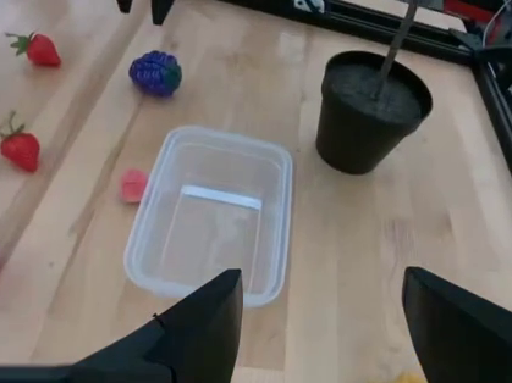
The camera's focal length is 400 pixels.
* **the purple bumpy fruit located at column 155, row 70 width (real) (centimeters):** 5.8
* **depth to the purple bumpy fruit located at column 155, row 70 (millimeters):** 437
